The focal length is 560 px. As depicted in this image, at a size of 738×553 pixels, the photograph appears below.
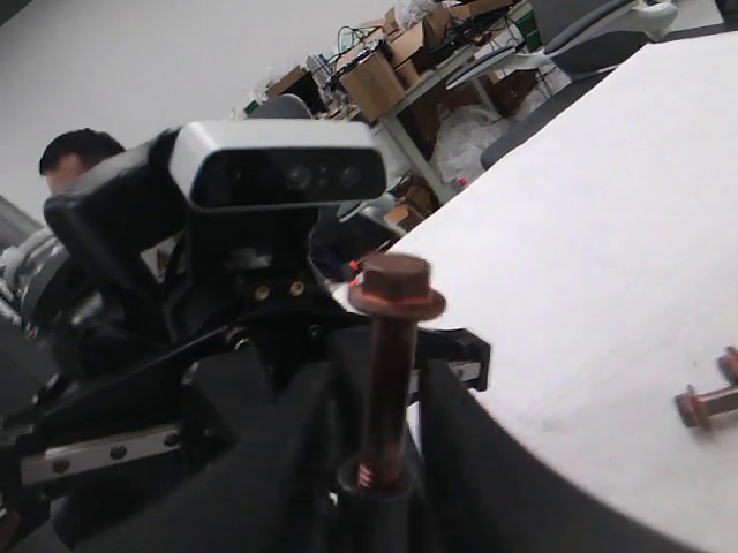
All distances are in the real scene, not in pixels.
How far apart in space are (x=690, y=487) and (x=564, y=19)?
149.5cm

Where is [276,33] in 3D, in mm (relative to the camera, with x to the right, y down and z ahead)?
(-576, -1264, 3323)

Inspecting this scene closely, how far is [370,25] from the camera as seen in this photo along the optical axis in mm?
2784

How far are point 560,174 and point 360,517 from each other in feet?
1.604

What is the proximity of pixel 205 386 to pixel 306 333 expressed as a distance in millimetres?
35

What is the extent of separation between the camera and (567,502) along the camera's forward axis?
7.0cm

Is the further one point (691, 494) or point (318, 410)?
point (691, 494)

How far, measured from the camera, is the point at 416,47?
7.174ft

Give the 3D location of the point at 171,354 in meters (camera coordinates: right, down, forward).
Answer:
(-0.054, 0.028, 0.152)

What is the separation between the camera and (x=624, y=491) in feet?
0.801

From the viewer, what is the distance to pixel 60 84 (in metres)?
3.188

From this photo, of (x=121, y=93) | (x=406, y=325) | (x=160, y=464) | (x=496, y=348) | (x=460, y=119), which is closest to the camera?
(x=406, y=325)

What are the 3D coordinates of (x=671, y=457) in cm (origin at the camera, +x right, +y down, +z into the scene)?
(12.7, 8.9, 24.3)

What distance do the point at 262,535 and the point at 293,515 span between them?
1.8 centimetres

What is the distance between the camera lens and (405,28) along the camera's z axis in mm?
2318

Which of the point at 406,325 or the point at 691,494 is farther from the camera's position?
the point at 691,494

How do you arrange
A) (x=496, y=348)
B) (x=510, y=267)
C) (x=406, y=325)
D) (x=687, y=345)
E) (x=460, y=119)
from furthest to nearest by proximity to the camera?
1. (x=460, y=119)
2. (x=510, y=267)
3. (x=496, y=348)
4. (x=687, y=345)
5. (x=406, y=325)

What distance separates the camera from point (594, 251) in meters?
0.400

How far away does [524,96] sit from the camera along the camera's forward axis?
8.010 ft

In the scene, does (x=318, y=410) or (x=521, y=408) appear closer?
(x=318, y=410)

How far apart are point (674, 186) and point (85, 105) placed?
346.7 cm

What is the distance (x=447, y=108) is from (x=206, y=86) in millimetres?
1528

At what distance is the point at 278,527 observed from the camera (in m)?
0.068
